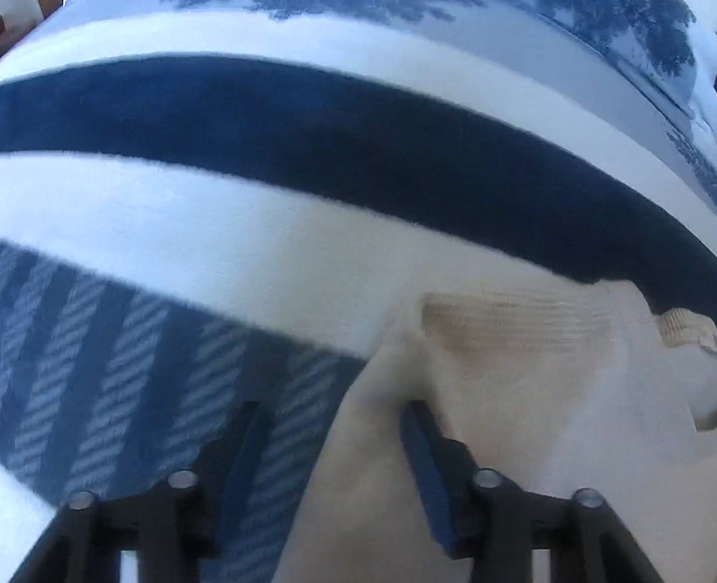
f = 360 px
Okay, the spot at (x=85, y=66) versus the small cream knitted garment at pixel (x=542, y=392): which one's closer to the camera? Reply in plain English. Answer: Between the spot at (x=85, y=66) and the small cream knitted garment at pixel (x=542, y=392), the one that comes first in depth is the small cream knitted garment at pixel (x=542, y=392).
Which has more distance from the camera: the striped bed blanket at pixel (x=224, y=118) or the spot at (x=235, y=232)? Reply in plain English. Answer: Comparing the striped bed blanket at pixel (x=224, y=118) and the spot at (x=235, y=232), the more distant object is the striped bed blanket at pixel (x=224, y=118).
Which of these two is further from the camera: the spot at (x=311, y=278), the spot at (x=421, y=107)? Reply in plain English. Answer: Out of the spot at (x=311, y=278) and the spot at (x=421, y=107), the one further from the camera is the spot at (x=421, y=107).
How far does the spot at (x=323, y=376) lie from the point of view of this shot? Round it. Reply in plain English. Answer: Relative to the camera, the spot at (x=323, y=376) sits at a depth of 5 inches.
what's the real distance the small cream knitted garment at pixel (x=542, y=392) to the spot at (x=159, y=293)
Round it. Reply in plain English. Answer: The straight-line distance between the small cream knitted garment at pixel (x=542, y=392) and the spot at (x=159, y=293) is 6 inches.
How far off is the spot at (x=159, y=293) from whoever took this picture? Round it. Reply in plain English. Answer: Along the camera's viewing axis, the spot at (x=159, y=293) is 5 inches out.
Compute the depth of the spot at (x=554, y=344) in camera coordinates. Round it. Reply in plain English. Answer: Relative to the camera, the spot at (x=554, y=344) sits at a depth of 5 inches.
